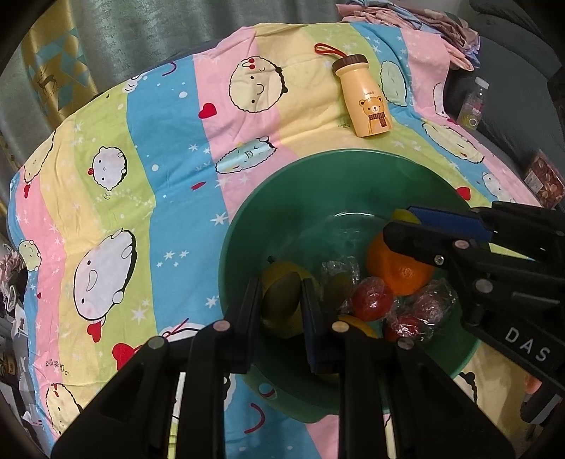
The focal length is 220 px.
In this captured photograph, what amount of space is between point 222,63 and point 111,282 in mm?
366

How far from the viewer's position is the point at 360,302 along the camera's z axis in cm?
14.6

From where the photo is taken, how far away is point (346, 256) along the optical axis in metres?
0.209

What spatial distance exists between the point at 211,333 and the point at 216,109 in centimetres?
30.8

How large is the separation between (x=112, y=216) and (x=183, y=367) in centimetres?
36.7

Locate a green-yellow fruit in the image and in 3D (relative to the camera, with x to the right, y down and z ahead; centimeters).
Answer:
(282, 305), at (0.0, 3.9, 10.9)

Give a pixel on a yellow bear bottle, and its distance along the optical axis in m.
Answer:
[367,102], 0.274 m

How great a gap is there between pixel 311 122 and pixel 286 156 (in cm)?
9.6

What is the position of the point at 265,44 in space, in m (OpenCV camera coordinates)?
(-0.027, -0.290, 0.244)

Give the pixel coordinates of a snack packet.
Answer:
[544, 176]

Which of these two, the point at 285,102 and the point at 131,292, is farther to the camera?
the point at 285,102

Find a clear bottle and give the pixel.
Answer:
[471, 102]

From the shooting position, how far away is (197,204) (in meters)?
0.289

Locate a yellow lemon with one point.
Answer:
(286, 268)

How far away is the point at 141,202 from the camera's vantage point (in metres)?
0.316

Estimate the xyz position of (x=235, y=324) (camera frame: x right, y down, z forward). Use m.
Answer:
(-0.020, 0.038, 0.082)

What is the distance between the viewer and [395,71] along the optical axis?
0.327 metres

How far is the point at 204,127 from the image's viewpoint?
0.286 metres

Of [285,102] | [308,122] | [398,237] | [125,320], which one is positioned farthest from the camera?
[308,122]

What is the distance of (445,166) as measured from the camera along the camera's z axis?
27.0 cm

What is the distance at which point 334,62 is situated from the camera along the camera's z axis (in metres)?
0.266

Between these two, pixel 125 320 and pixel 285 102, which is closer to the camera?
pixel 125 320

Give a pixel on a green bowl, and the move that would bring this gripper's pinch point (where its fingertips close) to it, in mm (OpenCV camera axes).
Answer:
(317, 197), offset (34, -68, 79)
